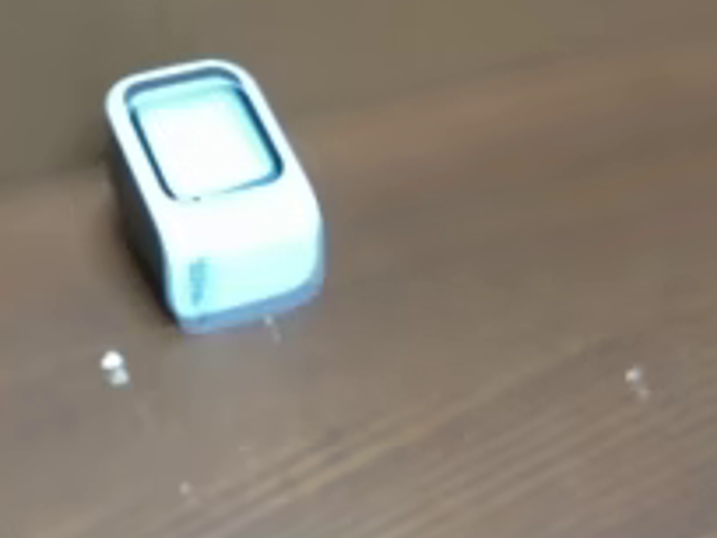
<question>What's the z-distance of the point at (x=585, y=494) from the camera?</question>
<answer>56.8 centimetres</answer>
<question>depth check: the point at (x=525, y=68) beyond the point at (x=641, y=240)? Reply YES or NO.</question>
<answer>YES</answer>
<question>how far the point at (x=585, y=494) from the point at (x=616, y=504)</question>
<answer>1.4 centimetres</answer>
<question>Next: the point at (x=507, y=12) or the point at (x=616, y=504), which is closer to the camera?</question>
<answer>The point at (x=616, y=504)</answer>
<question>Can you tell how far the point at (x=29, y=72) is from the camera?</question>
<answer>65.9 centimetres</answer>
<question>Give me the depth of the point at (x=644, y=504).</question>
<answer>56.7 centimetres</answer>
